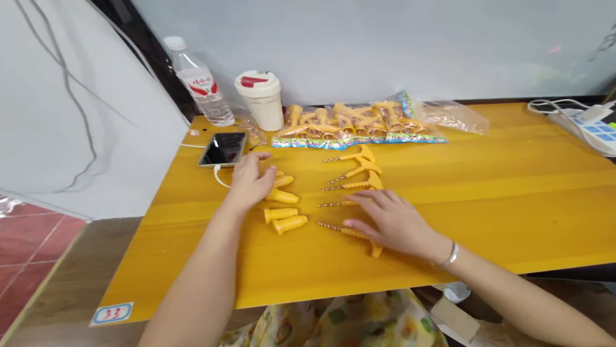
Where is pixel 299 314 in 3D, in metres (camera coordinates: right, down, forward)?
(-0.017, 0.385, 0.428)

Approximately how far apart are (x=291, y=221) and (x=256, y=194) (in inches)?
3.17

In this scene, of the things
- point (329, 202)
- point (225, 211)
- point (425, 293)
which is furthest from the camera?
point (425, 293)

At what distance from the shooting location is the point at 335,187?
0.42 m

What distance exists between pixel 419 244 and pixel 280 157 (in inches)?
14.40

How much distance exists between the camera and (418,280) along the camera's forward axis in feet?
0.93

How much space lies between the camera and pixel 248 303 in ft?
0.97

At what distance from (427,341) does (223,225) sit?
1.598 feet

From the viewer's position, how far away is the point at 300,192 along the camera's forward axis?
424 mm

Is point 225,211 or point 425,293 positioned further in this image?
point 425,293

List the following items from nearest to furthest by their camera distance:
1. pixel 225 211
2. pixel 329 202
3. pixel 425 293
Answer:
pixel 225 211 < pixel 329 202 < pixel 425 293

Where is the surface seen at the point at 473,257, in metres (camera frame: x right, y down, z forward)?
(0.223, 0.150, 0.256)

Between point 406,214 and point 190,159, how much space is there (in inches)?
18.49

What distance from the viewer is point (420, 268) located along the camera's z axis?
29.2cm

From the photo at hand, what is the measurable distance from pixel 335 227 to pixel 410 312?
31.4 cm

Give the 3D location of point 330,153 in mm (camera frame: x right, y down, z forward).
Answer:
(52, -59, 501)

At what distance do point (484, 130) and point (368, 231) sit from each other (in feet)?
1.70

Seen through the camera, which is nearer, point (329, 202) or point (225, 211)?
point (225, 211)

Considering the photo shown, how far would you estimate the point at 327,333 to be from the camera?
1.287ft

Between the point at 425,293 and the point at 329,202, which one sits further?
the point at 425,293

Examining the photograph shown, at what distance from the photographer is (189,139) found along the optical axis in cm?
58.4

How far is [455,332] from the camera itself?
585mm

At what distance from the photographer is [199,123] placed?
62.9 centimetres
